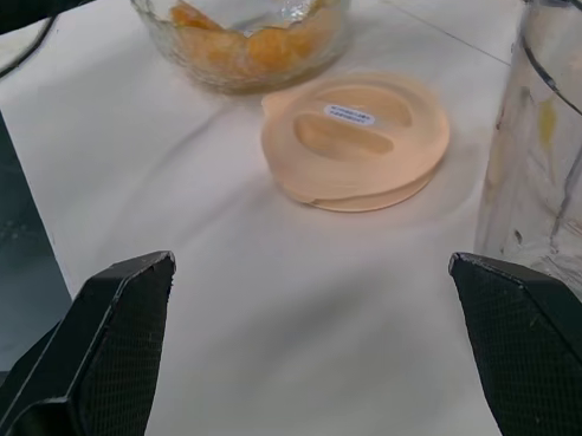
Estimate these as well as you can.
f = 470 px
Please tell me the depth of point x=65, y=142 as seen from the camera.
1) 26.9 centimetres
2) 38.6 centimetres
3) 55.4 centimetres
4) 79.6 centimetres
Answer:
2
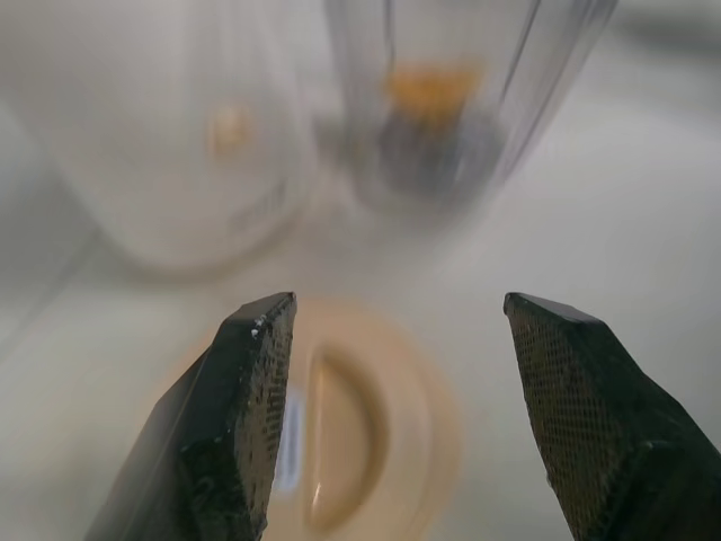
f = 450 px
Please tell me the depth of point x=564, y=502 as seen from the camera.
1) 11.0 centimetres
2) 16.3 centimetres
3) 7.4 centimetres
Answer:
3
